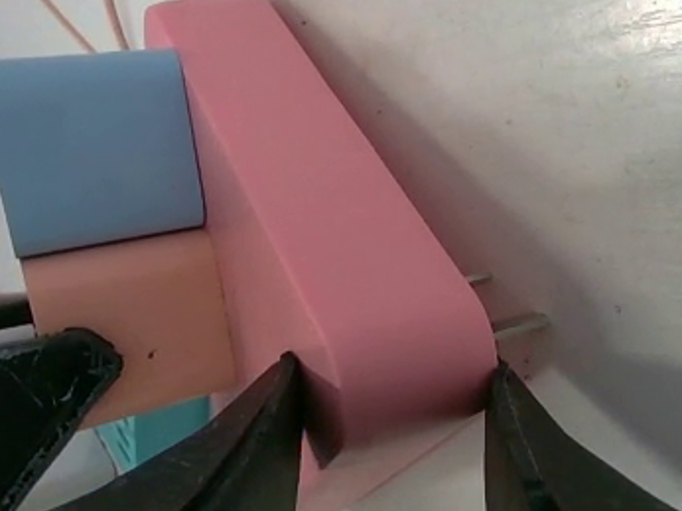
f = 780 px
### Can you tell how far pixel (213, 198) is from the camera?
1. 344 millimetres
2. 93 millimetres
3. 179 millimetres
3

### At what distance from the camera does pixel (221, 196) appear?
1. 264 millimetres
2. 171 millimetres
2

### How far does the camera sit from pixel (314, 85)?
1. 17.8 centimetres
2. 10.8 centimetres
1

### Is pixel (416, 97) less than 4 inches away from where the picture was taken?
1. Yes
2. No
2

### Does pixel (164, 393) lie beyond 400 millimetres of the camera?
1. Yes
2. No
2

